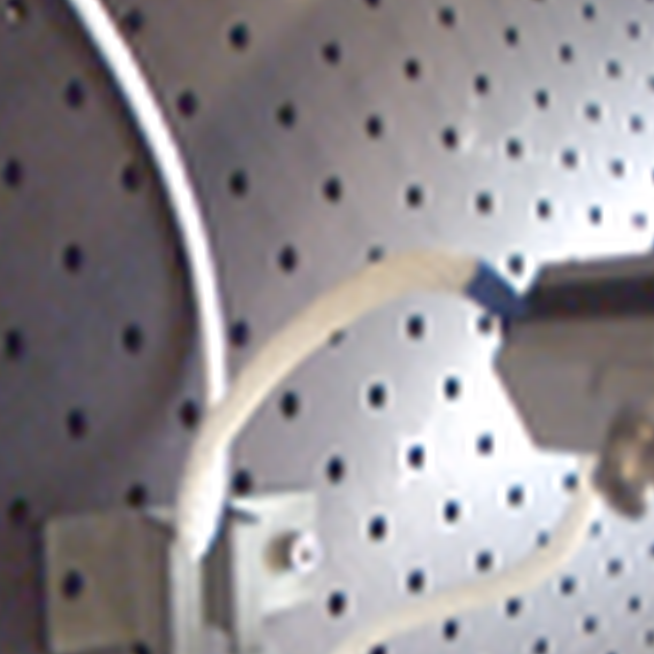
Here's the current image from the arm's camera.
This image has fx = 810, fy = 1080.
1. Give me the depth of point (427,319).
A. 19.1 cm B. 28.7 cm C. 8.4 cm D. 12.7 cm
B
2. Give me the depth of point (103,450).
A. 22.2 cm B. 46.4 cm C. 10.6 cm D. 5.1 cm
A
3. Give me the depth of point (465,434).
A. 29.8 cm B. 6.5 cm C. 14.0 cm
A
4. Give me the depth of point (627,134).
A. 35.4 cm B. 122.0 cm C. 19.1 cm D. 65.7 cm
A
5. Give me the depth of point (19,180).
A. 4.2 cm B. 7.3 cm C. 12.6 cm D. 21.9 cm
D
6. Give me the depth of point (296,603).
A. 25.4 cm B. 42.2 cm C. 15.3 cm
A
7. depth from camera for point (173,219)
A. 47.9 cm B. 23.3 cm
B
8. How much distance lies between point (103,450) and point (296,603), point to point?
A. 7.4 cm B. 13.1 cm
A
